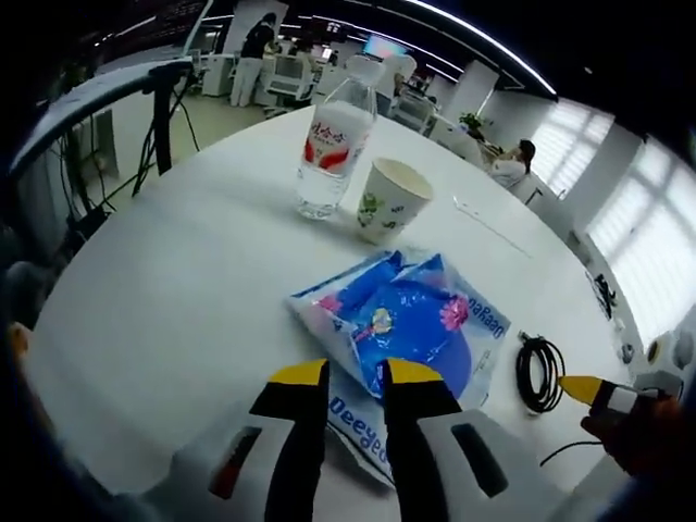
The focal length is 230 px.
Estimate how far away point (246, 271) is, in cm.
18.2
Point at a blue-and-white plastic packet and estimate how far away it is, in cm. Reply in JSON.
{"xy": [402, 305], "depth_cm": 17.9}
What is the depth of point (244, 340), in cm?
14.5
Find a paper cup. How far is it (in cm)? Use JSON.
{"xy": [395, 195], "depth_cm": 20.8}
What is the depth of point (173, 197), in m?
0.197
